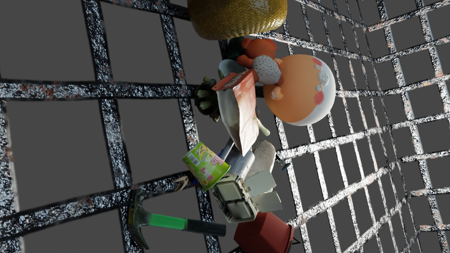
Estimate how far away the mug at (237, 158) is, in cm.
113.8
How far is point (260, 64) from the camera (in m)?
1.220
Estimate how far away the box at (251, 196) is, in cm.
107.9
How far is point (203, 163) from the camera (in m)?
0.977
